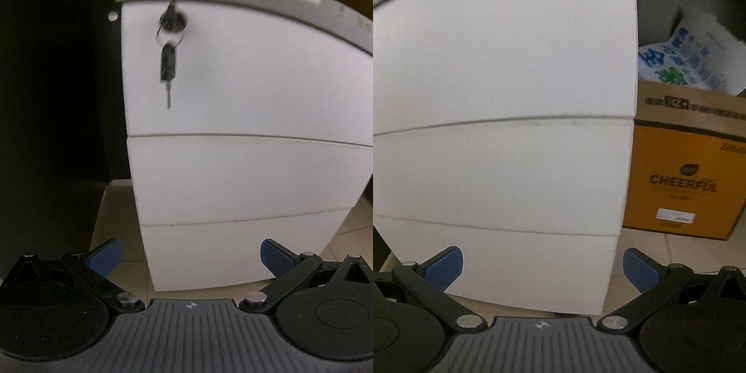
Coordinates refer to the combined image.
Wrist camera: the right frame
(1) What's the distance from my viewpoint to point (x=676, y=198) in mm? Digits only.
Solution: 559
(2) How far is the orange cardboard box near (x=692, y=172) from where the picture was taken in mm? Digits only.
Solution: 503
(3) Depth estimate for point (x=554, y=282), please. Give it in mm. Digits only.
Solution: 348
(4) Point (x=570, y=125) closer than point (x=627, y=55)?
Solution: no
